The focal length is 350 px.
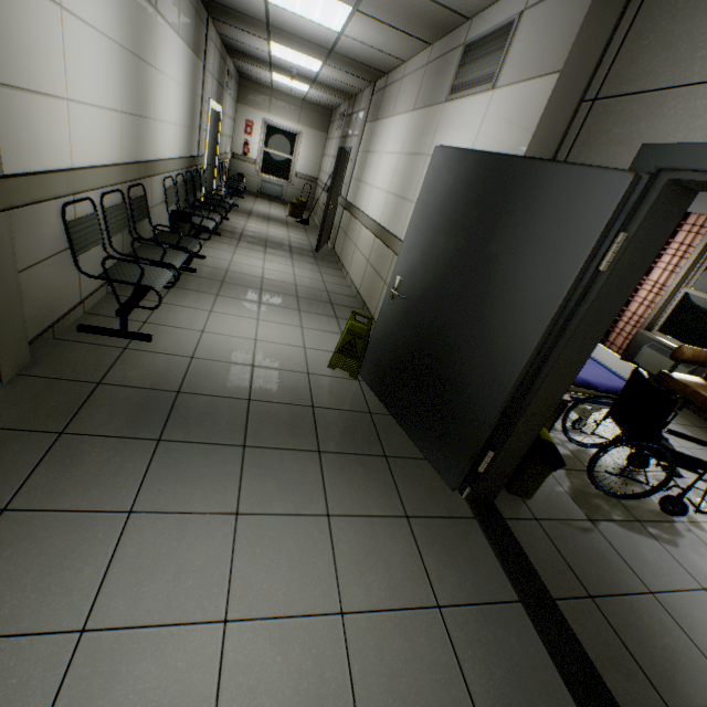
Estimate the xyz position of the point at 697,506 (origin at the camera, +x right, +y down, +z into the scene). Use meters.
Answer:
(2.78, 1.24, 2.86)

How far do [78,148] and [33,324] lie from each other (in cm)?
137

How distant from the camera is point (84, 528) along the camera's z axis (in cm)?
161

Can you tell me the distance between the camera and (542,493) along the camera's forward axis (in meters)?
2.73

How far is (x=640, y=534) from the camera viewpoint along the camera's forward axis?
263 centimetres

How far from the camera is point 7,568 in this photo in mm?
1401

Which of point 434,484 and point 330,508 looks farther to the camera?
point 434,484

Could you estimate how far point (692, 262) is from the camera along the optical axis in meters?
5.69

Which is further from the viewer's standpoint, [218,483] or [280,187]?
[280,187]

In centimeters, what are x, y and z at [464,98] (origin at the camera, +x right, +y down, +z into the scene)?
(104, -239, 332)

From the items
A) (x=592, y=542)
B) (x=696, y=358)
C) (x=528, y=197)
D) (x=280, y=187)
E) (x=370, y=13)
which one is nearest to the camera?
(x=528, y=197)

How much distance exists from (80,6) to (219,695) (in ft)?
13.1

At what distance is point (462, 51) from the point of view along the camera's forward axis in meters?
3.49

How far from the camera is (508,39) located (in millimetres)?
2771

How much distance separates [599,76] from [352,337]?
239 cm

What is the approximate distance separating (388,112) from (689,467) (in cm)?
592

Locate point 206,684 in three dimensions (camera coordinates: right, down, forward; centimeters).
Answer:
(-53, 119, 127)

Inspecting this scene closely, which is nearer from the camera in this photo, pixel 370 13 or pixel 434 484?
pixel 434 484

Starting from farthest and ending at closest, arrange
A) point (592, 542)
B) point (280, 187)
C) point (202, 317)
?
point (280, 187), point (202, 317), point (592, 542)

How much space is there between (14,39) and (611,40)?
3179 mm

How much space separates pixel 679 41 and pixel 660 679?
2.97m

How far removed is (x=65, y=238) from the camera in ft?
8.80

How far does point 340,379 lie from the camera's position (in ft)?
11.0
